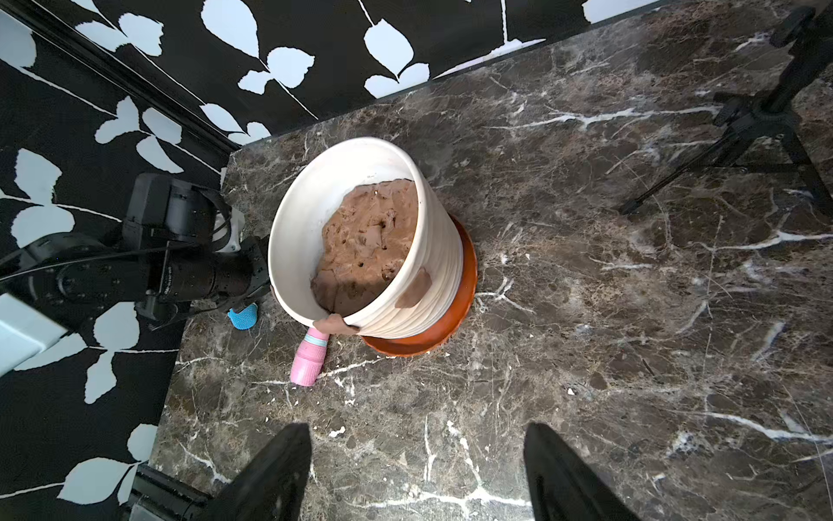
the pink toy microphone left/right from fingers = Left: 15.9 centimeters
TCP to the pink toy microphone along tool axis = 28.2 centimeters
